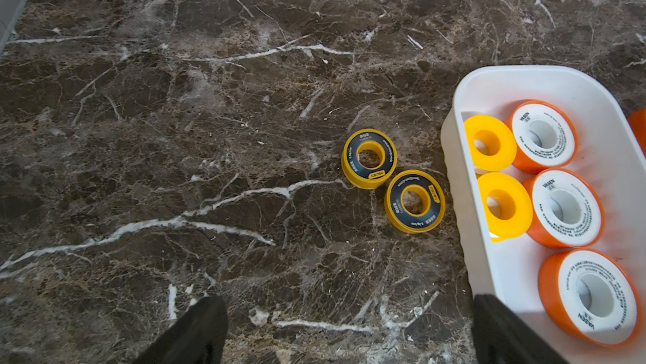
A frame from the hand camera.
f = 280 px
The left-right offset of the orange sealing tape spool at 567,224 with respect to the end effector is eight inches right.
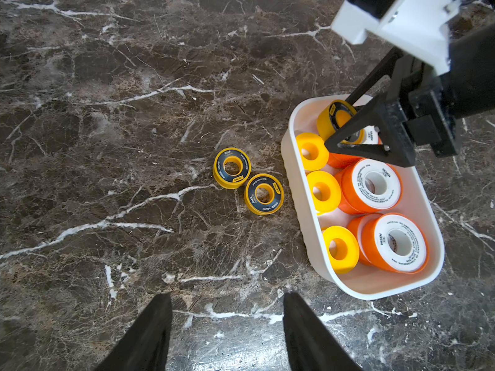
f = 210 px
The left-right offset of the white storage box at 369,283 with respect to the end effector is seven inches right.
